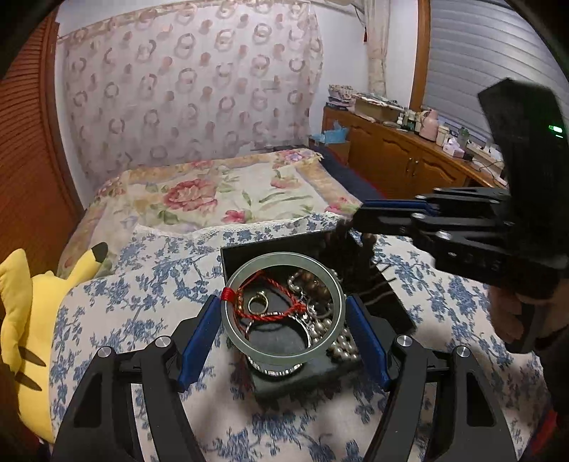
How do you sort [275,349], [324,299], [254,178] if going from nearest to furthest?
[275,349], [324,299], [254,178]

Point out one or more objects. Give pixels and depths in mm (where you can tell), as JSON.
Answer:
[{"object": "black jewelry box", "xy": [398, 313], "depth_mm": 153}, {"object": "pale green jade bangle", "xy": [231, 320]}, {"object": "wooden dresser", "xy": [402, 160], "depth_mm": 1287}, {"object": "blue floral cloth", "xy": [142, 295], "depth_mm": 207}, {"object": "yellow plush toy", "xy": [21, 320]}]

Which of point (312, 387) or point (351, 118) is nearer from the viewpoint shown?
point (312, 387)

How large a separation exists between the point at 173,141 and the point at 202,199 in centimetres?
112.1

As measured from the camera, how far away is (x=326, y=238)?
0.708 ft

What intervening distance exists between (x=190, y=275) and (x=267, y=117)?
1.914 m

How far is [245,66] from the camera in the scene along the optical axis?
136.8 cm

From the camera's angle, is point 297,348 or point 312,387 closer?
point 312,387

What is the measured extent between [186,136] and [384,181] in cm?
164.7

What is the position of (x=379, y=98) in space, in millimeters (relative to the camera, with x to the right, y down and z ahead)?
(772, -1168, 1372)

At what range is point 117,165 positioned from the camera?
4.621ft

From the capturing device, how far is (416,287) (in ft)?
0.770

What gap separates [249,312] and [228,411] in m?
0.097

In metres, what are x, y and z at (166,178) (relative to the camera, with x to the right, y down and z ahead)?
(-0.628, -0.340, 1.012)

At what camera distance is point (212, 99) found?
1462mm

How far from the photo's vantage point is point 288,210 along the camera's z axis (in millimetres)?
836

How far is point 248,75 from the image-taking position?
4.695 feet

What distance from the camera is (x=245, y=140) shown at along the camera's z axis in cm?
183.3
